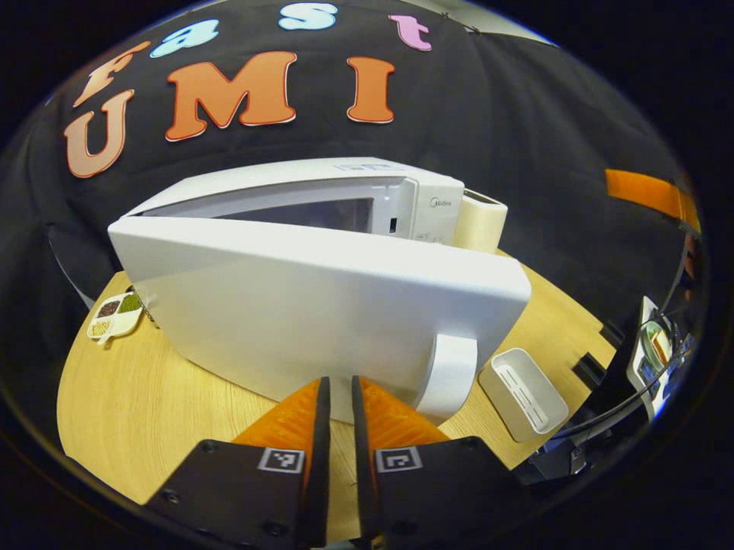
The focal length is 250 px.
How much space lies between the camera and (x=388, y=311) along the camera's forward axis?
11.2 cm

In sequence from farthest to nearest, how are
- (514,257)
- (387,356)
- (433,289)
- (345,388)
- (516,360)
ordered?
(514,257)
(516,360)
(345,388)
(387,356)
(433,289)

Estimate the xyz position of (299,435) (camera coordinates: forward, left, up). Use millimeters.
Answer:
(79, 26, -76)

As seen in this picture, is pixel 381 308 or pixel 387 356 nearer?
pixel 381 308

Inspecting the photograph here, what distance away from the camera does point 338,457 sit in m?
0.194

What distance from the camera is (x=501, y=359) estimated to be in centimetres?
31.3

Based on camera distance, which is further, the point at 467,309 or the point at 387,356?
the point at 387,356

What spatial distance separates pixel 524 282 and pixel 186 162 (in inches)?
29.55

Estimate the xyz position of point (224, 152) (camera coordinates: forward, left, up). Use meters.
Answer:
(0.498, 0.369, 0.383)

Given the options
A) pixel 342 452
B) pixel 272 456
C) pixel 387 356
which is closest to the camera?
pixel 272 456

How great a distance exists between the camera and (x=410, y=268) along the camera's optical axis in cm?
10.0

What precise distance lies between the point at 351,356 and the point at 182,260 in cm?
13.0

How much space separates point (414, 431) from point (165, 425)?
0.326 meters

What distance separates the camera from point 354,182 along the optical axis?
24.9 centimetres

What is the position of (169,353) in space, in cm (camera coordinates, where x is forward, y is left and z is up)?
(28.3, 31.8, -14.7)

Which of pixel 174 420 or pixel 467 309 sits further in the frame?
pixel 174 420

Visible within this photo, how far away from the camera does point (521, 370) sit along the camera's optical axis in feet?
0.976

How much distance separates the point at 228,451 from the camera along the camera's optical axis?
0.054 m

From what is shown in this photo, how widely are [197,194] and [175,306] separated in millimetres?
131

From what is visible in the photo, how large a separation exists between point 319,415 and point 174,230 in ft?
0.505

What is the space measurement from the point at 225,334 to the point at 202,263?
0.260ft

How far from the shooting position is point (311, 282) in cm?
11.1

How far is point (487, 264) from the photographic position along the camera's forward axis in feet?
0.344
